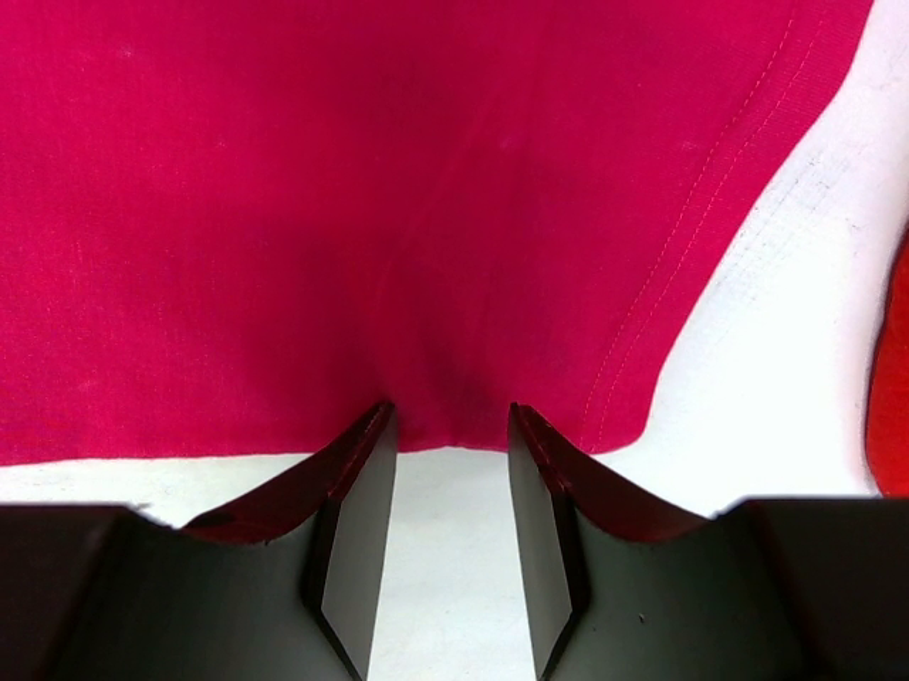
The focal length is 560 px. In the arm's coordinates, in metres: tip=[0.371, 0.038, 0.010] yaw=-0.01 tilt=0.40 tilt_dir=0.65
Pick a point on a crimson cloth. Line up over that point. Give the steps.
Crimson cloth: pixel (286, 213)
Going straight down, the gripper lands at: (442, 401)
Offset right in the image ≈ -0.032 m
Offset up in the image ≈ 0.060 m
Image right, in the arm's axes = (cos(yaw), sin(yaw)) = (cos(-0.01), sin(-0.01)) = (1.000, -0.010)
Image up, in the arm's axes = (-sin(yaw), cos(yaw)) = (0.010, 1.000)
Move = offset right × image right + offset up × image up = -0.032 × (1.000, -0.010) + 0.060 × (0.010, 1.000) = (-0.031, 0.060) m
Goal = tip + move = (0.371, 0.038) + (-0.031, 0.060) = (0.340, 0.098) m
Length of the move = √((-0.031)² + 0.060²) = 0.068 m
Lined up already (within 0.02 m)? 0.068 ≥ 0.02, so no
